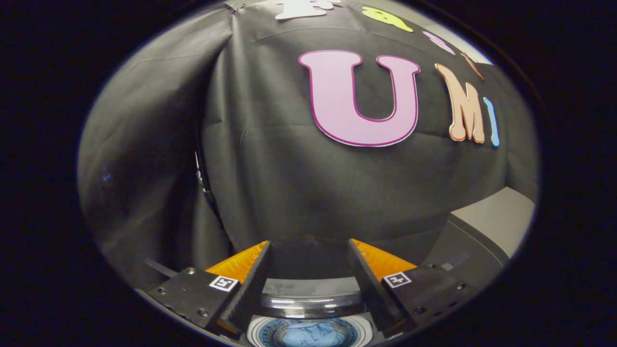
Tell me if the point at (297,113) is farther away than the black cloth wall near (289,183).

No.

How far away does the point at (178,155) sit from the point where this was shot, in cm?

22.4 centimetres.

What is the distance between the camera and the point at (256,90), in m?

0.250 metres.

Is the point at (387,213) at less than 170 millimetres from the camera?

No.

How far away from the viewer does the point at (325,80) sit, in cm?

23.3 centimetres.

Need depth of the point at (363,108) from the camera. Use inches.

9.9 inches.

